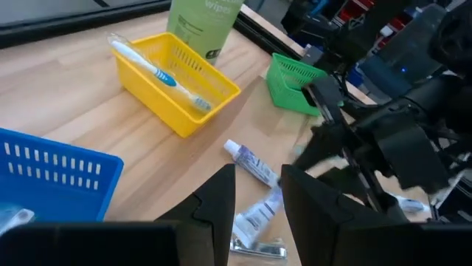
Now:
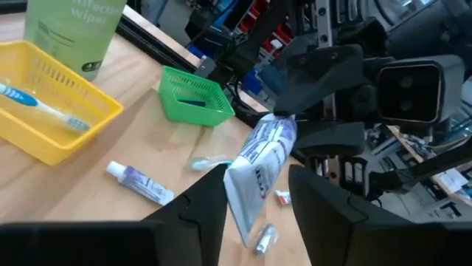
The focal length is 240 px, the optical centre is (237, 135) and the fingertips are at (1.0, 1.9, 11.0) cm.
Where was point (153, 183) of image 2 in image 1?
[263, 164]
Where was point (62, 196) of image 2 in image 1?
[189, 165]
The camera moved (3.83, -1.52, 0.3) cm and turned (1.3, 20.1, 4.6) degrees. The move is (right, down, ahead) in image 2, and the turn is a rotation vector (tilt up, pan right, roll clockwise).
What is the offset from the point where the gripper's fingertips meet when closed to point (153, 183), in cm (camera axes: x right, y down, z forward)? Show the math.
In image 1: (263, 164)
Lens distortion: small
Without the rotation = (263, 164) rotated by (-1.3, -20.1, -4.6) degrees = (180, 172)
Parallax in x = 180 - 153 = 27 px
Pixels from centre = 180 - 237 = -57 px
Depth = (focal length * move right - pixels from centre * move ahead) / parallax = (240 * 3.83 - (-57) * 0.3) / 27 = (919.2 - (-17.1)) / 27 = 936.3 / 27 = 34.7 cm
Right of the camera ≈ -12.3 cm
Down from the camera ≈ 7.0 cm
Offset = (right, down, depth) - fingertips = (-12.3, 7.0, 34.7) - (1.0, 1.9, 11.0) = (-13.3, 5.1, 23.7) cm
Would closing now pinch that exact spot? no
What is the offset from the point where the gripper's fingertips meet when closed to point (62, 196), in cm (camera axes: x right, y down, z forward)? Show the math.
In image 1: (189, 165)
Lens distortion: small, but the shift is too small to rely on once the turn is undone
Estimated depth ≈ 27.0 cm
Right of the camera ≈ -20.1 cm
Down from the camera ≈ 7.0 cm
Offset = (right, down, depth) - fingertips = (-20.1, 7.0, 27.0) - (1.0, 1.9, 11.0) = (-21.1, 5.1, 16.0) cm
Would closing now pinch that exact spot? no
